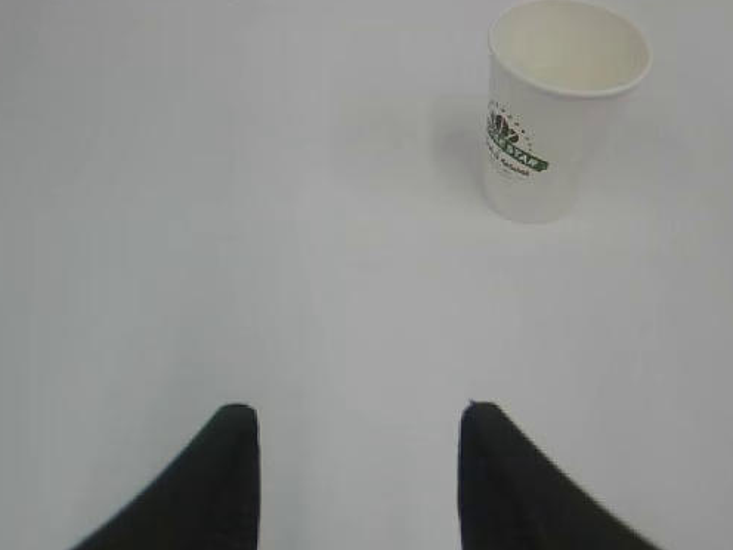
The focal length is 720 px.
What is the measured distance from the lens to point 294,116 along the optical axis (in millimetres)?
526

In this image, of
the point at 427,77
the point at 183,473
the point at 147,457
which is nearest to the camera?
the point at 183,473

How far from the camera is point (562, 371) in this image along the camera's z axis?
1.320 feet

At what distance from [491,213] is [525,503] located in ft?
1.312

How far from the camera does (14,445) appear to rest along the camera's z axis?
1.199 ft

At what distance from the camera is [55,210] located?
0.463 m

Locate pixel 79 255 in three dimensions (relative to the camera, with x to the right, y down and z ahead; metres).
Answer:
(-0.176, -0.012, 0.442)

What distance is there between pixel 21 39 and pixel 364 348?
394 mm

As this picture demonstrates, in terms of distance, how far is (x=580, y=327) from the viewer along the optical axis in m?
0.422

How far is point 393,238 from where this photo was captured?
459 mm

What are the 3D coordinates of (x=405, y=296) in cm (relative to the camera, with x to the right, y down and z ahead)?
(2.3, 1.3, 43.0)

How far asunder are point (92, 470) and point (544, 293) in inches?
10.54

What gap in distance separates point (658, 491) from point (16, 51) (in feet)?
1.774

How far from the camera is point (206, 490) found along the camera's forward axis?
90mm

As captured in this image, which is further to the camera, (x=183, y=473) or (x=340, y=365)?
(x=340, y=365)

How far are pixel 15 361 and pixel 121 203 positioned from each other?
124 millimetres

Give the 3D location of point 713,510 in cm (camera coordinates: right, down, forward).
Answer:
(16.5, 11.3, 35.7)

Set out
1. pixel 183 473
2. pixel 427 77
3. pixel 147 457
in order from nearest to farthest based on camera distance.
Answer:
pixel 183 473
pixel 147 457
pixel 427 77

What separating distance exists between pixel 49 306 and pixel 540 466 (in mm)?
382

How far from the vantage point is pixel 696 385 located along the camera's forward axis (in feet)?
1.313

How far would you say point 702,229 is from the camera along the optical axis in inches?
18.58

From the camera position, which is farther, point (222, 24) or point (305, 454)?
point (222, 24)

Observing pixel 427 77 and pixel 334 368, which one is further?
pixel 427 77
